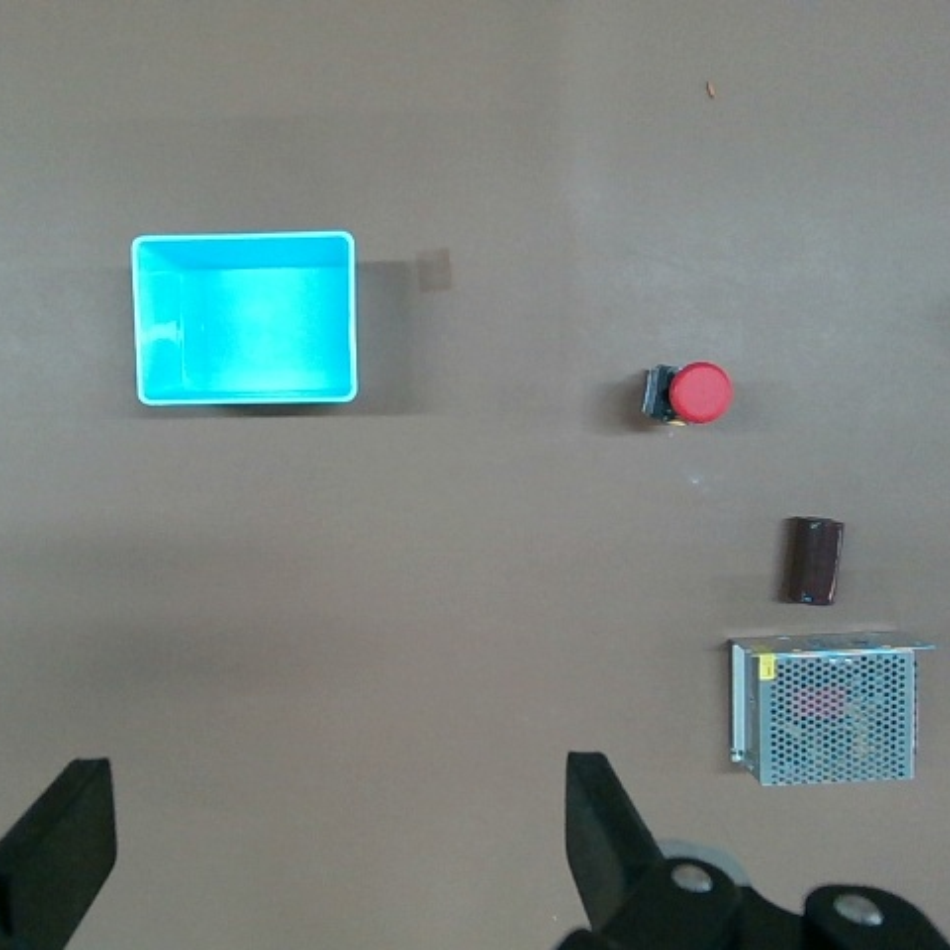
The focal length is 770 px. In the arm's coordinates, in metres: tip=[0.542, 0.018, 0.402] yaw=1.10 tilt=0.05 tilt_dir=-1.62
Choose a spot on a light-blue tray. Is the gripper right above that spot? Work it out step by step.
Light-blue tray: at (242, 240)
Spot straight below the gripper: (403, 507)
Error right in the picture ≈ -0.099 m
Error up in the picture ≈ 0.184 m
Picture right, in the arm's axes = (cos(yaw), sin(yaw)) = (cos(1.10), sin(1.10)) = (0.454, 0.891)
Picture up, in the arm's axes = (-sin(yaw), cos(yaw)) = (-0.891, 0.454)
Move = error right × picture right + error up × picture up = -0.099 × (0.454, 0.891) + 0.184 × (-0.891, 0.454) = (-0.209, -0.005) m
Target = tip + move = (0.542, 0.018) + (-0.209, -0.005) = (0.333, 0.013) m
Length of the move = √((-0.209)² + (-0.005)²) = 0.209 m
Lined up (within 0.02 m)? 0.209 ≥ 0.02, so no
